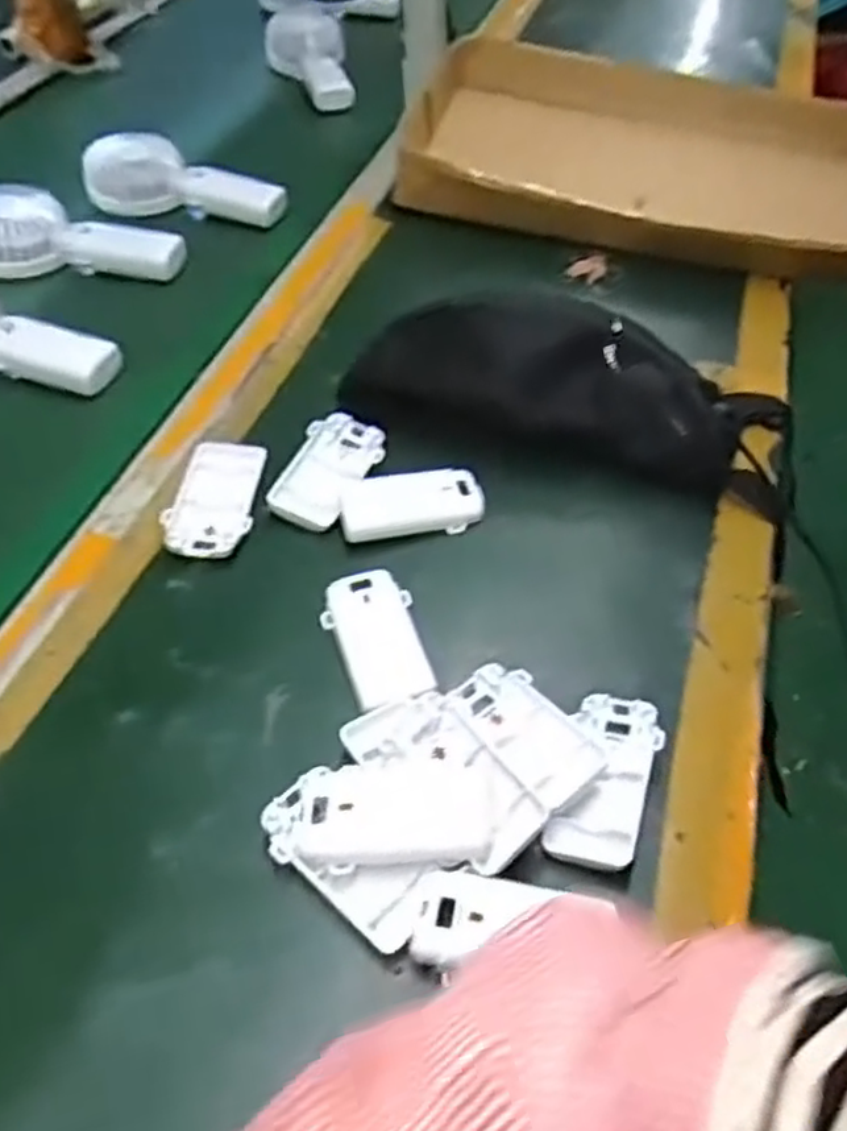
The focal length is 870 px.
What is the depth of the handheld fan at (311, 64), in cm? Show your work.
Opposite edges: (317, 6), (317, 111)
Real size: about 12.5 cm
Size in the image = 111 - 6 = 105 px
Depth = focal length * real size / size in the image = 870 * 12.5 / 105 = 103.6 cm
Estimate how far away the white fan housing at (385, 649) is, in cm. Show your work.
Opposite edges: (354, 574), (395, 702)
Real size: about 7.7 cm
Size in the image = sqrt((395 - 354)^2 + (702 - 574)^2) = 134 px
Depth = focal length * real size / size in the image = 870 * 7.7 / 134 = 50.0 cm
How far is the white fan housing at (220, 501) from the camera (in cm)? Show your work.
Opposite edges: (224, 442), (199, 560)
Real size: about 7.7 cm
Size in the image = sqrt((224 - 199)^2 + (560 - 442)^2) = 121 px
Depth = focal length * real size / size in the image = 870 * 7.7 / 121 = 55.4 cm
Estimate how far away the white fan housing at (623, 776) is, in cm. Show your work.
Opposite edges: (627, 698), (584, 868)
Real size: about 9.1 cm
Size in the image = sqrt((627 - 584)^2 + (868 - 698)^2) = 175 px
Depth = focal length * real size / size in the image = 870 * 9.1 / 175 = 45.2 cm
